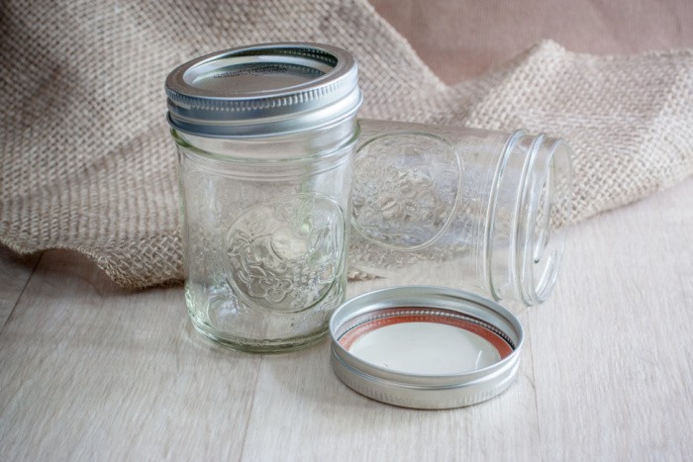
> How wide is the embossed fruit emblem at (405, 190), so I know how far to open the claw? Reply in plain English.
Probably around 4.4 cm.
> How wide is the upright mason jar at (264, 189), so I know how far to open the claw? Reply in plain English.
Probably around 6.4 cm.
> how long is the jar mouth opening at (529, 218)
Reply in plain English.
Maybe 6.8 cm.
> Give me the depth of the jar base at (262, 343). Reply in plain English.
56.8 cm or so.
